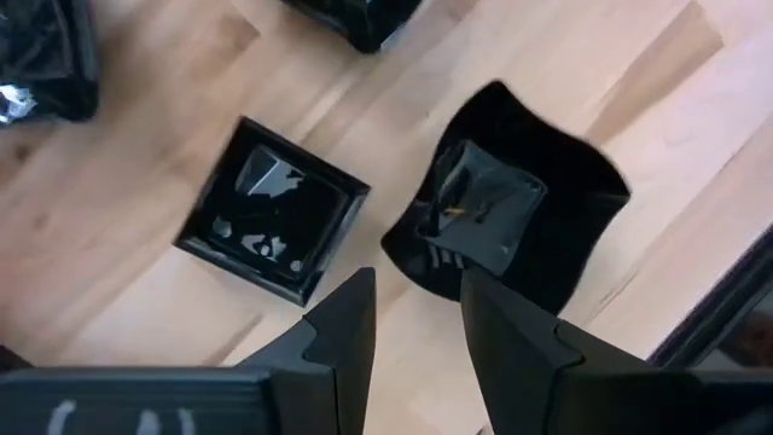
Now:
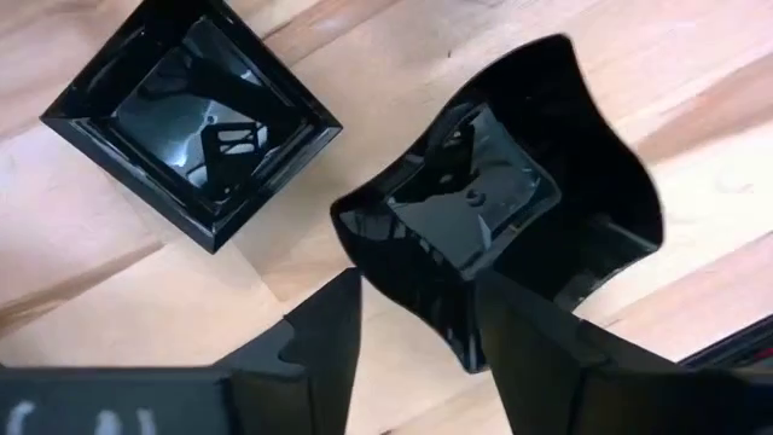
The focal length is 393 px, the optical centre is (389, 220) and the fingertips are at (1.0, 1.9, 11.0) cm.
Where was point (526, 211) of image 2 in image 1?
[526, 207]
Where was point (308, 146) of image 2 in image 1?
[350, 208]
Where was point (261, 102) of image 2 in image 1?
[307, 189]
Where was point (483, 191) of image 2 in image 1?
[483, 199]
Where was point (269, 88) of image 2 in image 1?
[312, 178]
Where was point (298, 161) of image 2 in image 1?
[346, 221]
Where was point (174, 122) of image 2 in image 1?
[252, 221]
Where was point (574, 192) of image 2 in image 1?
[554, 182]
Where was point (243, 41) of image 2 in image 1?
[288, 152]
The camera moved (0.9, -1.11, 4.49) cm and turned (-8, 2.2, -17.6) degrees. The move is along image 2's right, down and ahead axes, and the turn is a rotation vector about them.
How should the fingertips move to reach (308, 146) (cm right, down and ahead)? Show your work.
In image 1: (350, 208)
Lens distortion: small
Corrected for the turn = (350, 208) rotated by (8, -2.2, 17.6) degrees = (348, 139)
Shift in x = 348 - 308 = 40 px
Pixels from centre = 348 - 389 = -41 px
Depth = (focal length · move right - pixels from centre · move ahead) / shift = (393 · 0.9 - (-41) · 4.49) / 40 = (353.7 - (-184.09)) / 40 = 537.79 / 40 = 13.4 cm
Right of the camera = (x - centre x) · depth / focal length = (308 - 389) · 13.4 / 393 = -2.8 cm
Down from the camera = (y - centre y) · depth / focal length = (146 - 220) · 13.4 / 393 = -2.5 cm
From the fingertips = (right, down, depth) - fingertips = (-2.8, -2.5, 13.4) - (1.0, 1.9, 11.0) = (-3.8, -4.4, 2.4) cm
Would closing now pinch that exact spot? no
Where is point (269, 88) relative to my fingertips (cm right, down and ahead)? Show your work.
In image 1: (312, 178)
Lens distortion: small
Corrected for the turn = (312, 178) rotated by (8, -2.2, 17.6) degrees = (319, 97)
Shift in x = 319 - 269 = 50 px
Pixels from centre = 319 - 389 = -70 px
Depth = (focal length · move right - pixels from centre · move ahead) / shift = (393 · 0.9 - (-70) · 4.49) / 50 = (353.7 - (-314.3)) / 50 = 668 / 50 = 13.4 cm
Right of the camera = (x - centre x) · depth / focal length = (269 - 389) · 13.4 / 393 = -4.1 cm
Down from the camera = (y - centre y) · depth / focal length = (88 - 220) · 13.4 / 393 = -4.5 cm
From the fingertips = (right, down, depth) - fingertips = (-4.1, -4.5, 13.4) - (1.0, 1.9, 11.0) = (-5.1, -6.4, 2.4) cm
Would closing now pinch that exact spot? no
